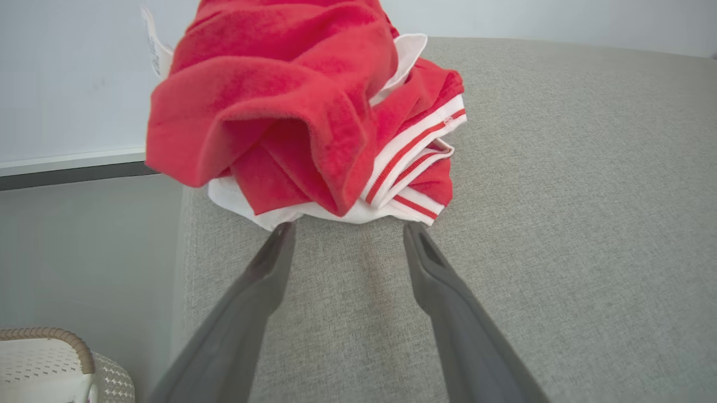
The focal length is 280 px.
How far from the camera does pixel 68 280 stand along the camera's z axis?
421mm

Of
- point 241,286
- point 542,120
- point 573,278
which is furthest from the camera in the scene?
point 542,120

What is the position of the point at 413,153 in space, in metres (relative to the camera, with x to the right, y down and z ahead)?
(0.026, -0.033, 0.127)

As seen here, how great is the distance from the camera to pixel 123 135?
0.470m

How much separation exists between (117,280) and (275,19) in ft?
1.753

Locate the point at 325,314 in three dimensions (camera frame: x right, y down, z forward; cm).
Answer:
(-1.6, 4.3, 12.8)

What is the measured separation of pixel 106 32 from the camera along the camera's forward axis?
1.123 feet

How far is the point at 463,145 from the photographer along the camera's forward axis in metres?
0.184

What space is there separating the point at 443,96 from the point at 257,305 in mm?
131

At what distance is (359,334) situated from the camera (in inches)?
4.82

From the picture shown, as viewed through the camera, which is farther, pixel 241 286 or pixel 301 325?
pixel 301 325

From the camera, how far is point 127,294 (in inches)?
16.69

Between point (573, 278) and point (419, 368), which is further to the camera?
point (573, 278)

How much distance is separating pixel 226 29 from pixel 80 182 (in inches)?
26.03

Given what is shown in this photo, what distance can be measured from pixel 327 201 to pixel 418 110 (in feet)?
0.217

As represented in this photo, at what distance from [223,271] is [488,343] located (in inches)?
5.19

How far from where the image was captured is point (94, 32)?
1.112ft

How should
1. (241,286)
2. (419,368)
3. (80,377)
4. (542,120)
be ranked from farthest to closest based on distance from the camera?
(80,377) > (542,120) > (419,368) > (241,286)

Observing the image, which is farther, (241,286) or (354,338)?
(354,338)

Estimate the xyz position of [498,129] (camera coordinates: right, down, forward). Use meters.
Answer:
(0.103, -0.069, 0.197)

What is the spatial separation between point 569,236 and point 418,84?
0.394 ft

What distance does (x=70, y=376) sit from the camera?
245 mm

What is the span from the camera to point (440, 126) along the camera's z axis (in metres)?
0.136
